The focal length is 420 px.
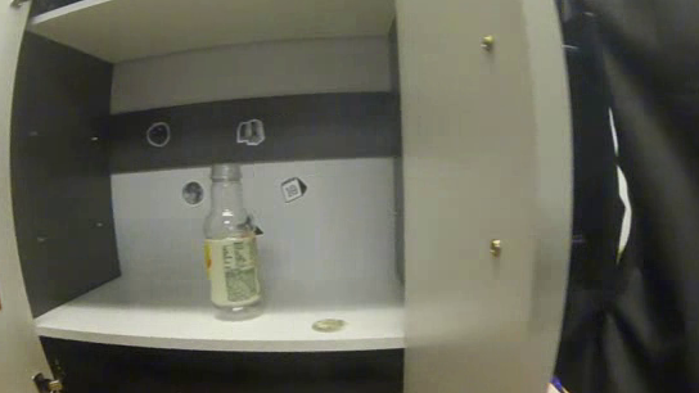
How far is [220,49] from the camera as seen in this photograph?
0.615m

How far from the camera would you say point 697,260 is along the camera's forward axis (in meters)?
0.608

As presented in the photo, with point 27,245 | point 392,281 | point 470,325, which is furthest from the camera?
point 392,281

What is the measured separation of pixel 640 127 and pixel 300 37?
2.618 ft

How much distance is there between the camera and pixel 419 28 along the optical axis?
286 millimetres

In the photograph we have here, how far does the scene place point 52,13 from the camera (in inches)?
14.77

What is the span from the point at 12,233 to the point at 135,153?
11.04 inches

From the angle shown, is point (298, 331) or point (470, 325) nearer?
point (470, 325)

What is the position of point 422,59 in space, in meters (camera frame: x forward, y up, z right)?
(0.288, 0.117, 0.053)

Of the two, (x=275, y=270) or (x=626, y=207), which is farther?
(x=626, y=207)

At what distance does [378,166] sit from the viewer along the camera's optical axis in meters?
0.630

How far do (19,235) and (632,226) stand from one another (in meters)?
1.247

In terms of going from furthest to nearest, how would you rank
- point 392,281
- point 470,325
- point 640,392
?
point 640,392 → point 392,281 → point 470,325

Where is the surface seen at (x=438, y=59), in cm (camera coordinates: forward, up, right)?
(24.0, 9.9, 5.5)

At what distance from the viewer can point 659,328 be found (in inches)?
27.65

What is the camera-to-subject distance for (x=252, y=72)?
619 millimetres

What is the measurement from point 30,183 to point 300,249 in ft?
1.379

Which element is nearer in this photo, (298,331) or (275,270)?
(298,331)

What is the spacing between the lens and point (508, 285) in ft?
0.495

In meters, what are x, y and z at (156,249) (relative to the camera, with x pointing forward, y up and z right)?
(0.621, -0.094, -0.323)

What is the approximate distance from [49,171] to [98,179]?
122 millimetres

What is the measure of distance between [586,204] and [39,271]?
113.4cm

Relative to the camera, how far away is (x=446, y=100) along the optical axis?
0.231 metres
